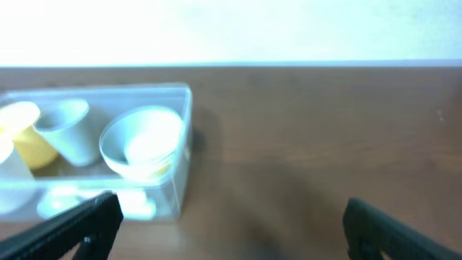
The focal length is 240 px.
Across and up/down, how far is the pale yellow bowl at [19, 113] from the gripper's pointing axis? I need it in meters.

left: 0.326 meters; down: 0.056 meters

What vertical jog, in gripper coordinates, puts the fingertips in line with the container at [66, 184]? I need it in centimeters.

down: 8.6 centimeters

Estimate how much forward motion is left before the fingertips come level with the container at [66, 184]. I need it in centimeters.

12.8 centimeters

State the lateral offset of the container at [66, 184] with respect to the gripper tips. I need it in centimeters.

left: 17.4 centimeters

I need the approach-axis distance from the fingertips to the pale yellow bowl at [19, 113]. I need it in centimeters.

26.4 centimeters

